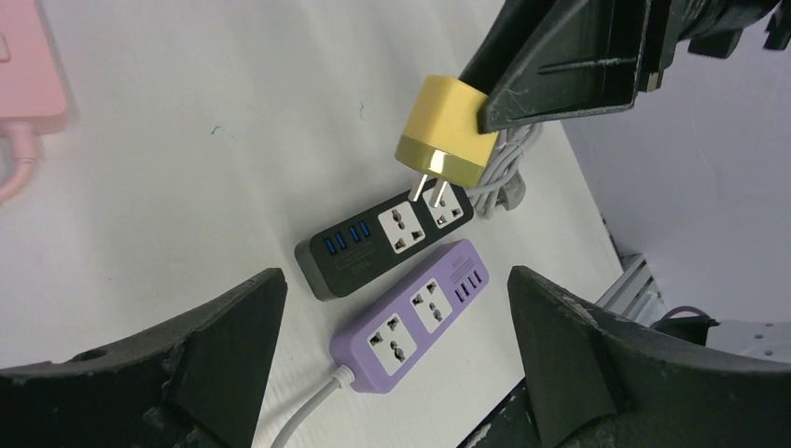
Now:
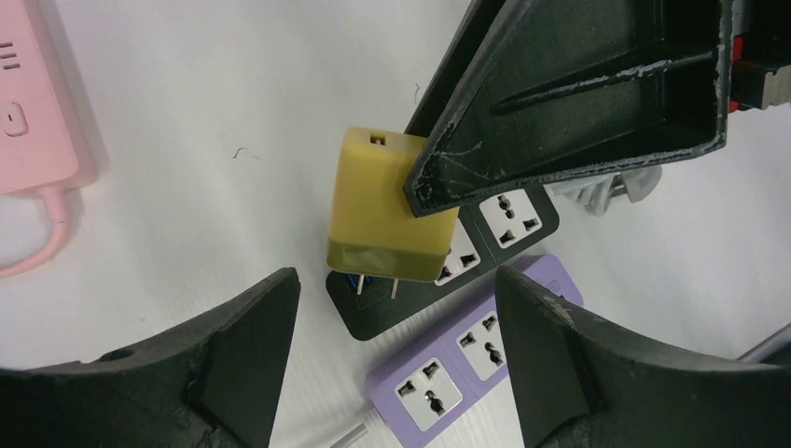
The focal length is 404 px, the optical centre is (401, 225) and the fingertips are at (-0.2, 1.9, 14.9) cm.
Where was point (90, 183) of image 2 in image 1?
[55, 131]
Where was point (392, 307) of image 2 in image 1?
[363, 269]
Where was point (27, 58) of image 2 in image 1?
out of view
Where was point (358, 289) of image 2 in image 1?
[338, 252]
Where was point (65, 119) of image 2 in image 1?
[54, 59]
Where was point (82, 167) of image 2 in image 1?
[65, 109]
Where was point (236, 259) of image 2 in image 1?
[206, 223]
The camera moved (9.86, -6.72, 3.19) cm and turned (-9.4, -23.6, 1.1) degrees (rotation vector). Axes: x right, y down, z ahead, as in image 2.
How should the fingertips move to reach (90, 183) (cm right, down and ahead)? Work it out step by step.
In image 1: (55, 131)
Lens distortion: small
Corrected for the turn = (55, 131) rotated by (9.4, 23.6, -1.1) degrees = (267, 90)
Parallax in x = 267 − 90 = 177 px
Pixels from centre = 267 − 401 = -134 px
Depth = (focal length × move right − pixels from centre × move ahead) / parallax = (404 × 9.86 − (-134) × 3.19) / 177 = (3983.44 − (-427.46)) / 177 = 4410.9 / 177 = 24.9 cm
Right of the camera ≈ -19.4 cm
Down from the camera ≈ -2.6 cm
From the fingertips = (right, down, depth) − fingertips = (-19.4, -2.6, 24.9) − (-0.2, 1.9, 14.9) = (-19.2, -4.5, 10.0) cm
Between the fingers? no
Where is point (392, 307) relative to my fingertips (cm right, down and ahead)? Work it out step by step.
In image 1: (363, 269)
Lens distortion: small
Corrected for the turn = (363, 269) rotated by (9.4, 23.6, -1.1) degrees = (534, 201)
Parallax in x = 534 − 392 = 142 px
Pixels from centre = 534 − 401 = 133 px
Depth = (focal length × move right − pixels from centre × move ahead) / parallax = (404 × 9.86 − 133 × 3.19) / 142 = (3983.44 − 424.27) / 142 = 3559.17 / 142 = 25.1 cm
Right of the camera = (x − centre x) × depth / focal length = (392 − 401) × 25.1 / 404 = -0.6 cm
Down from the camera = (y − centre y) × depth / focal length = (307 − 225) × 25.1 / 404 = 5.1 cm
From the fingertips = (right, down, depth) − fingertips = (-0.6, 5.1, 25.1) − (-0.2, 1.9, 14.9) = (-0.4, 3.2, 10.2) cm
Between the fingers? no
